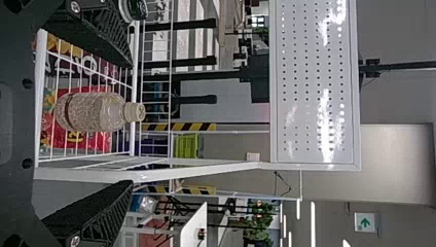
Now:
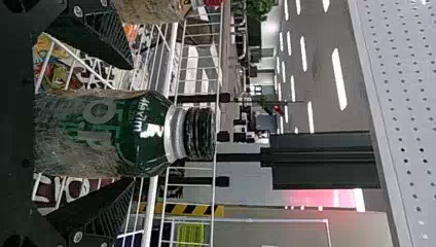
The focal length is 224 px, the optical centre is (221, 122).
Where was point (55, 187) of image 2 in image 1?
[77, 63]
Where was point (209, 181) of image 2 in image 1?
[200, 100]
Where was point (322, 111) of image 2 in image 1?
hidden
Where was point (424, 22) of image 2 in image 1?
out of view
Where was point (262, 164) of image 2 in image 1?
[240, 80]
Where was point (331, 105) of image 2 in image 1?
hidden
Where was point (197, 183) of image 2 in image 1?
[191, 103]
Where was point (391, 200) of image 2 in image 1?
[270, 60]
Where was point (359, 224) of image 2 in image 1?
hidden
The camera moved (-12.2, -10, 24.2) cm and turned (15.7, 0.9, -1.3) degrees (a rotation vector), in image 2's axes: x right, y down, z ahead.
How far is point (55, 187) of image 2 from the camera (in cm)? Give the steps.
Same point in image 1: (77, 63)
Lens distortion: small
Without the rotation = (77, 63) rotated by (-15.7, -0.9, 1.3) degrees = (78, 122)
Shift in y = 122 - 187 = -65 px
Pixels from centre = 122 - 122 = 0 px
Depth = (focal length * move down - pixels from centre * move ahead) / shift = (224 * (-10) - 0 * 24.2) / (-65) = (-2240 - 0) / (-65) = -2240 / (-65) = 34.5 cm
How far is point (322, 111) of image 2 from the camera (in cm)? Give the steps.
Same point in image 1: hidden, so can't triangulate
Estimated depth: about 509.4 cm
